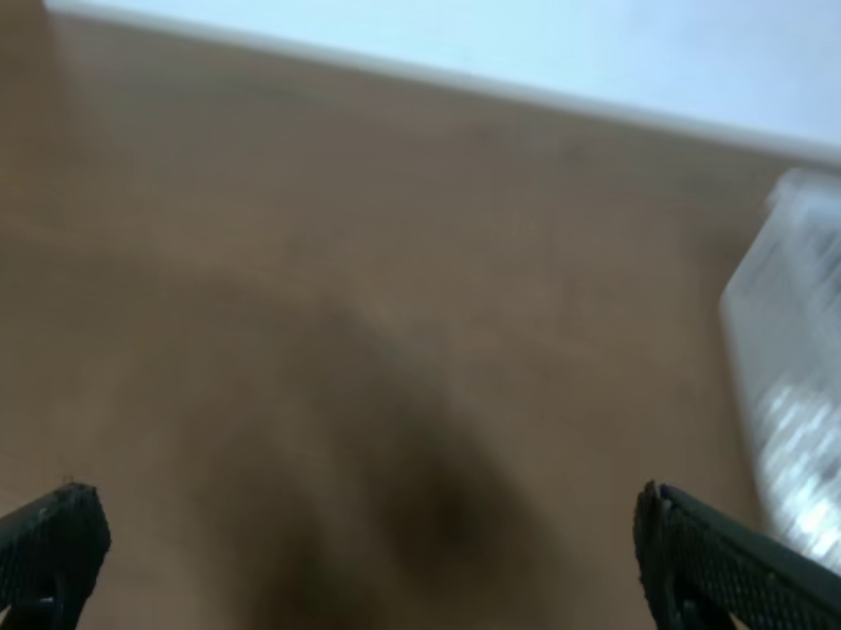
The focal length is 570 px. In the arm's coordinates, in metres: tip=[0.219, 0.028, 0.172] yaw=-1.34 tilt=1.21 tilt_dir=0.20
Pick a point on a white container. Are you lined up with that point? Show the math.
White container: pixel (820, 300)
Going straight down, the gripper lands: below the image
Offset right in the image ≈ 0.244 m
Offset up in the image ≈ 0.164 m
Image right, in the arm's axes = (cos(yaw), sin(yaw)) = (cos(-1.34), sin(-1.34)) = (0.229, -0.973)
Image up, in the arm's axes = (-sin(yaw), cos(yaw)) = (0.973, 0.229)
Move = offset right · image right + offset up · image up = 0.244 · (0.229, -0.973) + 0.164 · (0.973, 0.229) = (0.215, -0.200) m
Target = tip + move = (0.219, 0.028) + (0.215, -0.200) = (0.434, -0.172) m
Length of the move = √(0.215² + (-0.200)²) = 0.294 m
Lined up (within 0.02 m)? 0.294 ≥ 0.02, so no
